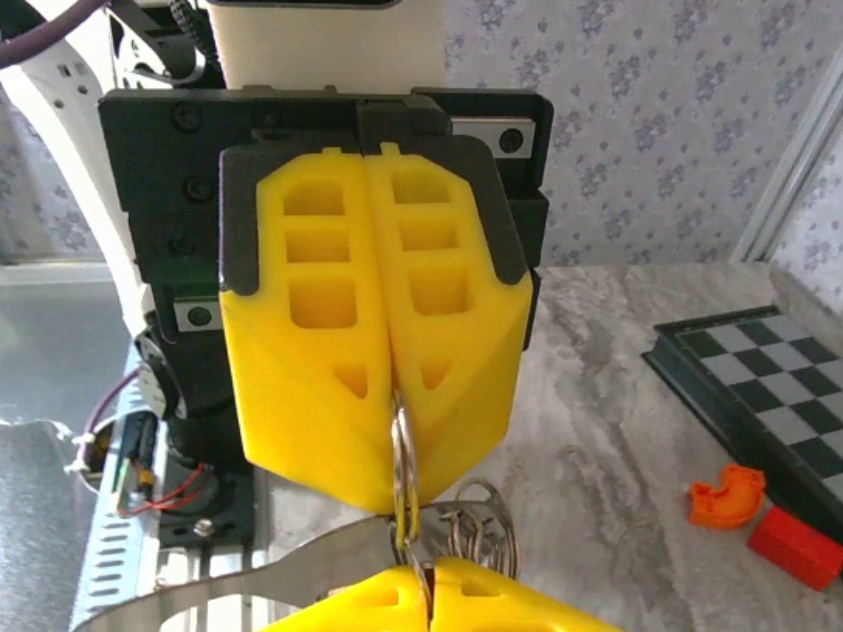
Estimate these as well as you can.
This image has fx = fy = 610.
Query: What does the small red block measure across? (Unit: millimeters) Say it as you would aloud.
Result: thirty-eight millimetres
Query: So how far is the checkerboard near (797, 417) from the small red block near (789, 542)? (Unit: millimeters) Say it as you would aloud.
Result: one hundred forty-six millimetres
Query: Where along the depth axis is the checkerboard, counting from the camera? (Unit: millimeters) Say it as you would aloud.
Result: five hundred sixty-five millimetres
